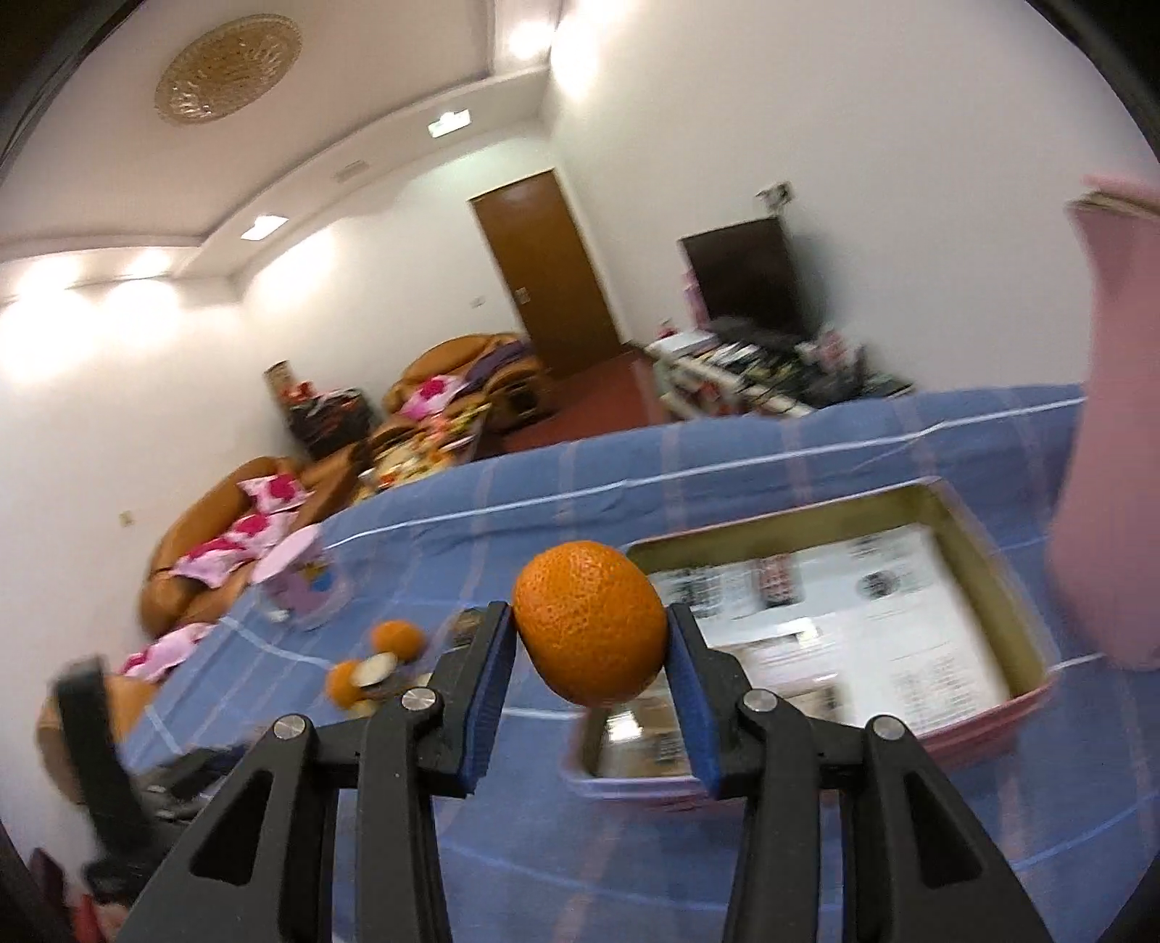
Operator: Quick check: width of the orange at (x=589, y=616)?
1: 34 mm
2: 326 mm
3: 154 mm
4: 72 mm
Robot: 1
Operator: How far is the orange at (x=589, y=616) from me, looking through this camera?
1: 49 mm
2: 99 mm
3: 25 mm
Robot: 2
